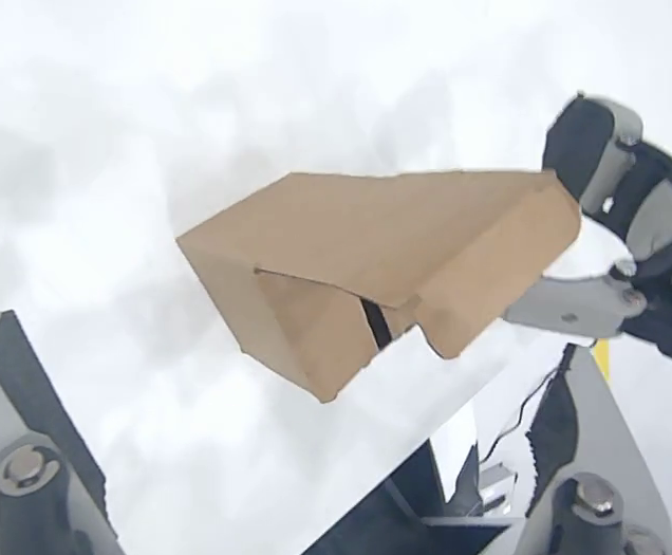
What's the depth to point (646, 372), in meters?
2.207 meters
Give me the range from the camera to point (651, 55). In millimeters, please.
527 millimeters
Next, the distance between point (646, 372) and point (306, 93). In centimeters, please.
241.7 centimeters
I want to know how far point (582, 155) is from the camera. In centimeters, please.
27.8 centimeters
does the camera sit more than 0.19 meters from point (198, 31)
Yes
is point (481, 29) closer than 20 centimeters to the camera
No
